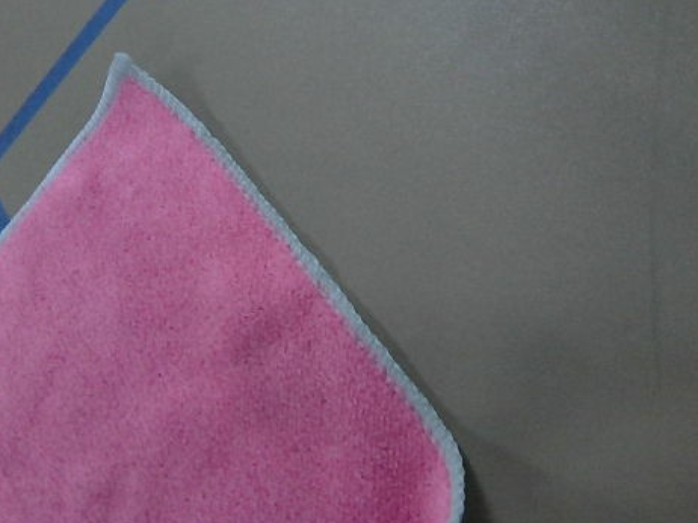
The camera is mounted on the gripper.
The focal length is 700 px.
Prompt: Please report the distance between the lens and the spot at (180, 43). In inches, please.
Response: Roughly 10.6 inches.

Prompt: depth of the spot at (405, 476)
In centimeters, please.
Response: Roughly 19.5 centimeters.

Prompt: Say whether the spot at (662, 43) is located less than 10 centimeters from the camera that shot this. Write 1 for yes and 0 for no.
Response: 0

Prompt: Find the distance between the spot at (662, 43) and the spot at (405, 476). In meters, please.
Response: Roughly 0.139 meters.

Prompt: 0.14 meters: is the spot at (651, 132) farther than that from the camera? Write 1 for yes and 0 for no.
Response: 1

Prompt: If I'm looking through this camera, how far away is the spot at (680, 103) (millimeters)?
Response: Roughly 183 millimeters.

